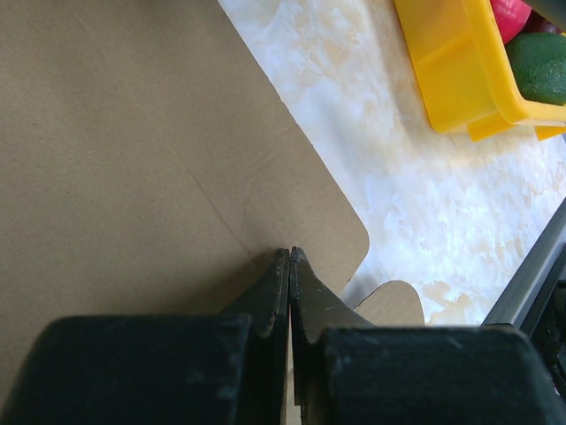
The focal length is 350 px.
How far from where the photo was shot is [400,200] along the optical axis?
21.7 cm

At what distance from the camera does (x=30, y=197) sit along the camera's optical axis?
0.107m

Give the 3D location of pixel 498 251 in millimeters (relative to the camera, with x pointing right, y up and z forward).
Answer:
(170, -31, 276)

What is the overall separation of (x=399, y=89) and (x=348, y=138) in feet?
0.249

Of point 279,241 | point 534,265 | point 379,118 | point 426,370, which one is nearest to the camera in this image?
point 426,370

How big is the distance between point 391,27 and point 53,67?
0.231m

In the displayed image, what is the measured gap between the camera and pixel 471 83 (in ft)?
0.728

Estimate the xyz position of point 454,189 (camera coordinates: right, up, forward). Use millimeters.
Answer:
(125, 18, 258)

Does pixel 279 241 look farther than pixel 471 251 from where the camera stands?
No

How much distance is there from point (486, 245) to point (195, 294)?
235 mm

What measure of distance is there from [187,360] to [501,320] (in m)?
0.286

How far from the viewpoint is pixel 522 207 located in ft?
1.058

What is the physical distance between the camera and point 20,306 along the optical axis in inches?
3.94

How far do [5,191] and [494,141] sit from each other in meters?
0.359

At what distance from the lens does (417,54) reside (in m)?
0.254

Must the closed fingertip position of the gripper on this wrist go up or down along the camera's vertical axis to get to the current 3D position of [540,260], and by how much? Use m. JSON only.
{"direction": "down", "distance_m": 0.025}

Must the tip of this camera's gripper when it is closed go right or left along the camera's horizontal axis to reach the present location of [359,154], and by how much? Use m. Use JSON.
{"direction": "right", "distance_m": 0.042}

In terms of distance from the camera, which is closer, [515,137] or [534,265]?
[534,265]

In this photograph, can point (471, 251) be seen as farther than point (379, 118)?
Yes

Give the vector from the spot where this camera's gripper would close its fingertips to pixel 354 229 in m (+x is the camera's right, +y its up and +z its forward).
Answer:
(0.034, 0.011, 0.030)

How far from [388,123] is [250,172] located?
0.392 feet

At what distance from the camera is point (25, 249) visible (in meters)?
0.103

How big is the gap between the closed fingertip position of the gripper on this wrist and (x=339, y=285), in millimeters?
33

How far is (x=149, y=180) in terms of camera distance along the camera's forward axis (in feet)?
0.422

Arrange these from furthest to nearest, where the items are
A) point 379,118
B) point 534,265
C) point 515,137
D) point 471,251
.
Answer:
point 515,137
point 534,265
point 471,251
point 379,118

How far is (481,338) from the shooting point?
33mm

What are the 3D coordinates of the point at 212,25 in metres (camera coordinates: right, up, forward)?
(-0.035, 0.087, 0.159)
